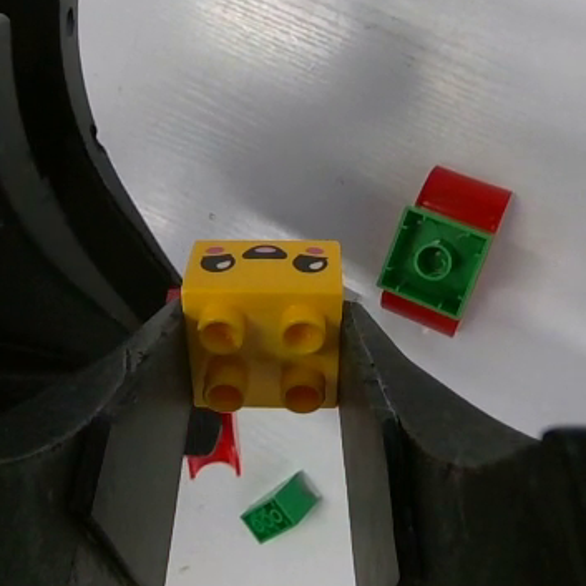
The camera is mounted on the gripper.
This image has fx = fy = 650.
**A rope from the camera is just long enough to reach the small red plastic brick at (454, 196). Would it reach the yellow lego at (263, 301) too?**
yes

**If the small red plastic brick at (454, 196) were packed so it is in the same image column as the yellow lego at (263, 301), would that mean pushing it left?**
yes

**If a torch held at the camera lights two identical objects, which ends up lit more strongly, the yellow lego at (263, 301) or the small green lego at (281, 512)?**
the yellow lego

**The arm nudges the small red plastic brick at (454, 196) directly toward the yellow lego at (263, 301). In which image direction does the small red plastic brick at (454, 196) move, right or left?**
left

